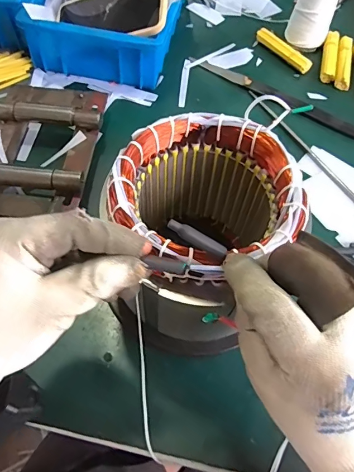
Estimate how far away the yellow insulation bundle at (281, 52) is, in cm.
59.8
